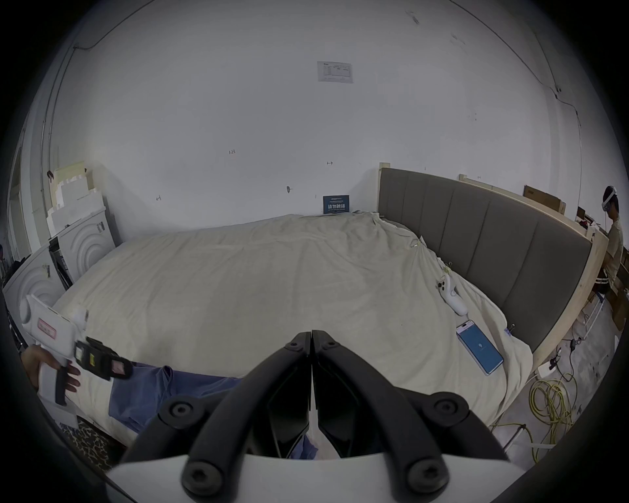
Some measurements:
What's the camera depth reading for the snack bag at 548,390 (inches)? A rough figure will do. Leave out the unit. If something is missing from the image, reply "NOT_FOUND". NOT_FOUND
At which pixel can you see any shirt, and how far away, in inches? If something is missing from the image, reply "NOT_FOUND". 190,384, 10 in
